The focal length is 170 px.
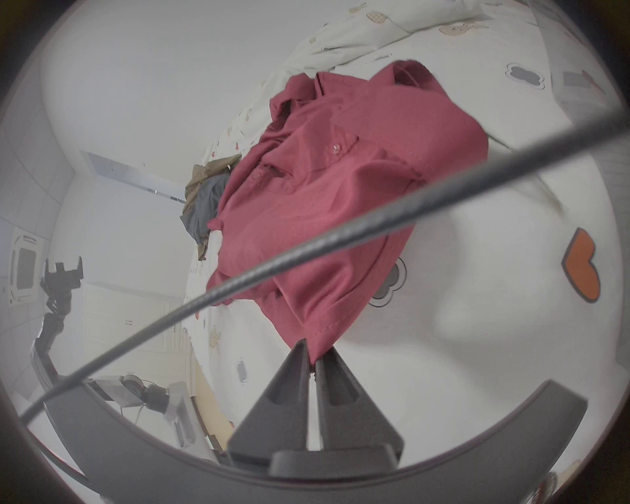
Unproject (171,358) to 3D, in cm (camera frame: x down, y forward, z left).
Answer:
(160.9, 182.1, 216.8)

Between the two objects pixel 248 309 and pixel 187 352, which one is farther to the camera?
pixel 187 352

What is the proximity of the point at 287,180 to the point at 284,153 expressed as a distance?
0.136 ft

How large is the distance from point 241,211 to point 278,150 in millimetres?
110

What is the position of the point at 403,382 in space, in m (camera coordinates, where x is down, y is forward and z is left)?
(0.087, 0.089, -0.059)

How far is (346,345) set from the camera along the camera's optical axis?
0.417ft

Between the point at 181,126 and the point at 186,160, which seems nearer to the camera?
the point at 181,126

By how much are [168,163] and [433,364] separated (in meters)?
2.42

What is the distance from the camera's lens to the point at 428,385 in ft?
0.25

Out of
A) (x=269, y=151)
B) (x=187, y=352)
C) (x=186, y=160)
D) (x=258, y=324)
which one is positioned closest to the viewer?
(x=258, y=324)

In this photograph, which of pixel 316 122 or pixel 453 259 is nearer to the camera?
pixel 453 259

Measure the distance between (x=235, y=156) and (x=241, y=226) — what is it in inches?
25.02

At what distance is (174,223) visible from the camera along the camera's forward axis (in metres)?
2.53

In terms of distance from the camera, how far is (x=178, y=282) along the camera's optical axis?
244.0 cm

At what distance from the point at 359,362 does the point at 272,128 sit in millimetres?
398

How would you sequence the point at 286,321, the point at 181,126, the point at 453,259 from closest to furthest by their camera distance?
the point at 453,259 < the point at 286,321 < the point at 181,126

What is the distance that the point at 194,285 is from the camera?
2.522 feet

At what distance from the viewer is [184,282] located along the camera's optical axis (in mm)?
2498

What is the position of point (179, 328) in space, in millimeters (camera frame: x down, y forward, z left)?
(1149, 2003, 2022)

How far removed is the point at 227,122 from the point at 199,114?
9.47 inches

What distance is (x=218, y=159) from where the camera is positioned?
65.7 centimetres

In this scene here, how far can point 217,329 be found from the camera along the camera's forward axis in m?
0.36

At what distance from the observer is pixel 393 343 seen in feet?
0.34
